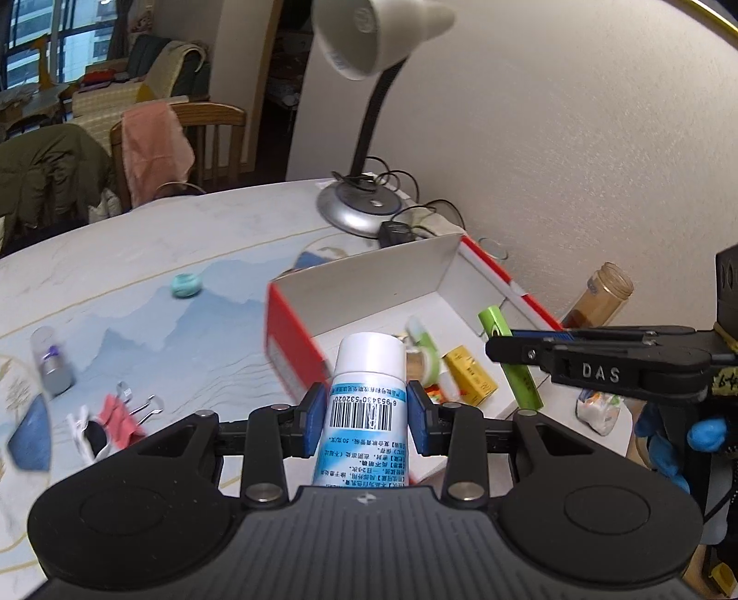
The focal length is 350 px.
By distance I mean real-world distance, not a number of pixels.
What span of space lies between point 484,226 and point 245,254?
0.481 meters

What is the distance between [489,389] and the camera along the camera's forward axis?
368 mm

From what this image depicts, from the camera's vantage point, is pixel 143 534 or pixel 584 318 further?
pixel 584 318

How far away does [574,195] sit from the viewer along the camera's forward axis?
0.514 m

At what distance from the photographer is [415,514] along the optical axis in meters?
0.054

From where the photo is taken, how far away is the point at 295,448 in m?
0.098

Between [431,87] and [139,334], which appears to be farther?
[431,87]

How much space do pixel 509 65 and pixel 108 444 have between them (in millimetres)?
827

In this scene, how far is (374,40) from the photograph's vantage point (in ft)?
1.060

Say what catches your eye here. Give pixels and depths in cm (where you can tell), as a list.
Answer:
- red box (290,336): 29.1 cm
- small grey bottle (50,365)
- red binder clip (117,413): 24.5 cm
- yellow packet (468,377): 37.4 cm

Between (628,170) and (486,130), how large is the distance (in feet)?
0.963

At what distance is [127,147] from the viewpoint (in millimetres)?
748

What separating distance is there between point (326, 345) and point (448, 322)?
18.1 cm

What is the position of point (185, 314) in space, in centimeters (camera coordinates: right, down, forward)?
(-21.6, 0.8, 37.4)

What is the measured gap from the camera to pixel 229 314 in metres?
0.392

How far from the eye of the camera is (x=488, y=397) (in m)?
0.397

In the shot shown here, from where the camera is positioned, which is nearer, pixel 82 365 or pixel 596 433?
pixel 82 365

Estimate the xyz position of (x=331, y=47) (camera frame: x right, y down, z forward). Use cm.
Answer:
(-4.4, -33.1, 34.9)
